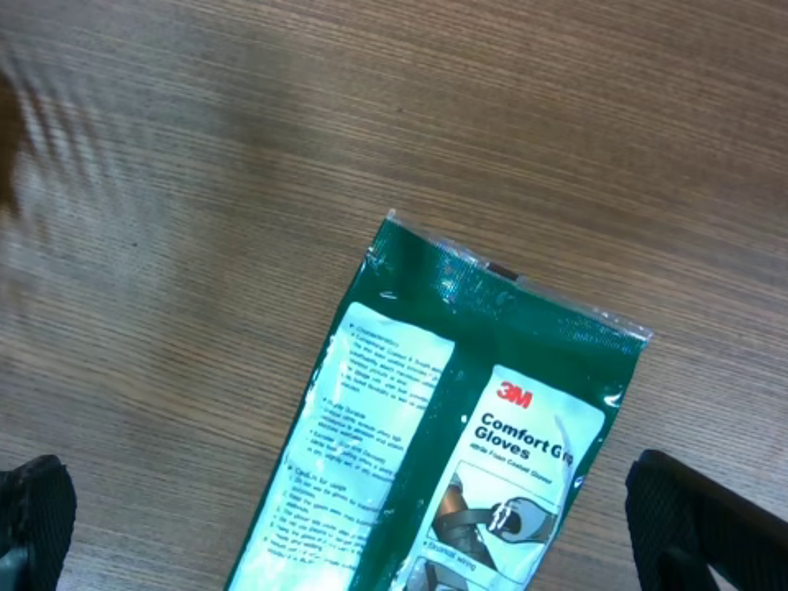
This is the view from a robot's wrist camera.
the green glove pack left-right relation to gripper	right
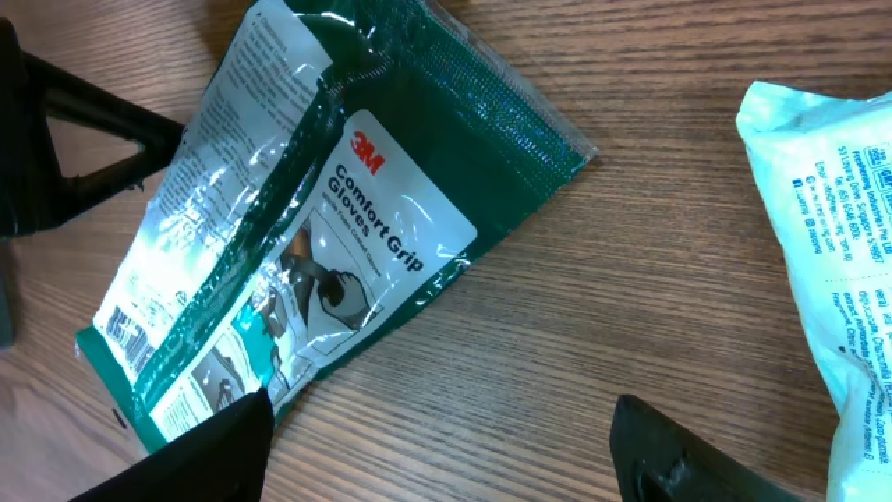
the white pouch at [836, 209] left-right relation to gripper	right
